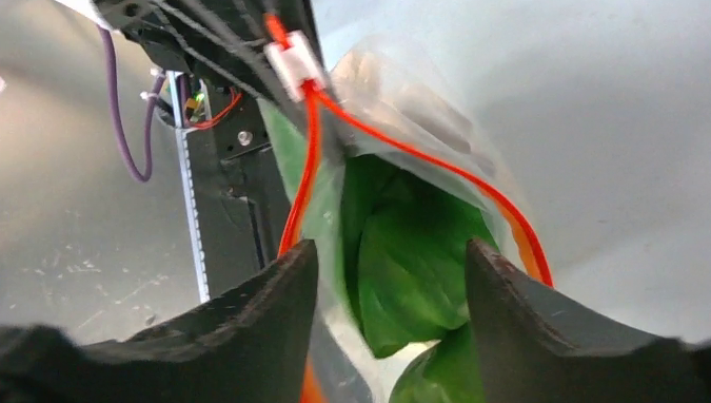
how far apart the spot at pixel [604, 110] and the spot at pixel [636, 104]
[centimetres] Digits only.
2.5

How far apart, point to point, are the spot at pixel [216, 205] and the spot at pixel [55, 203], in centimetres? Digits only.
21.1

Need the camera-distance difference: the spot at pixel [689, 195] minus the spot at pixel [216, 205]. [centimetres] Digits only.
-13.1

